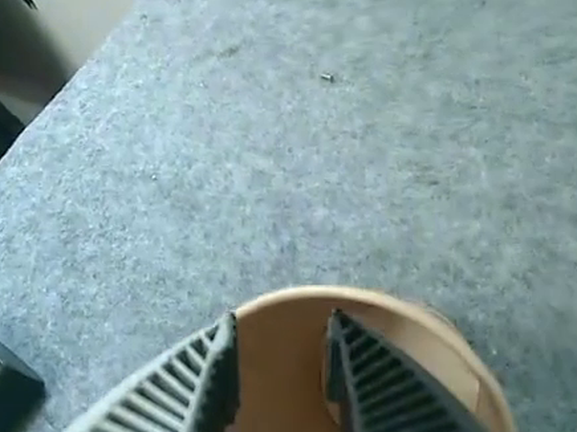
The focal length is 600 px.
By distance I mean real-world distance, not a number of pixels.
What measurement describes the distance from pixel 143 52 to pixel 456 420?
1.004 ft

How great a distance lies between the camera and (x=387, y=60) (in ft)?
0.917

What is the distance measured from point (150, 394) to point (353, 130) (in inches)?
7.29

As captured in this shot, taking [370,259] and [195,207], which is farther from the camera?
[195,207]

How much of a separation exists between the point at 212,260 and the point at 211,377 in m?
0.149

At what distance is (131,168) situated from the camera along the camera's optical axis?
0.300 m

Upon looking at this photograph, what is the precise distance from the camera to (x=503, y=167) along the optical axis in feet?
0.757

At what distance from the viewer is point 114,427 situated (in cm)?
9.0

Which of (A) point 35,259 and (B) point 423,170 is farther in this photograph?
(A) point 35,259

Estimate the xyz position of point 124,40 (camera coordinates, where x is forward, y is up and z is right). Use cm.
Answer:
(35.9, 10.4, -9.7)

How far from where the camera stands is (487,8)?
0.906 feet

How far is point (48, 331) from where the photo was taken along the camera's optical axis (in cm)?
26.4

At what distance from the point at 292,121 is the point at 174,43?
0.106 m

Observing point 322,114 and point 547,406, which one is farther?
point 322,114

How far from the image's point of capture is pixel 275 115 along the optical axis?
28.5 cm

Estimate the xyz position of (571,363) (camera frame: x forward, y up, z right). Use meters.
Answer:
(0.187, -0.046, 0.089)

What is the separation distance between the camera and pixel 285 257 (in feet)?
0.791

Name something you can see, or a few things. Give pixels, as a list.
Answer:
- paper cup (431, 354)
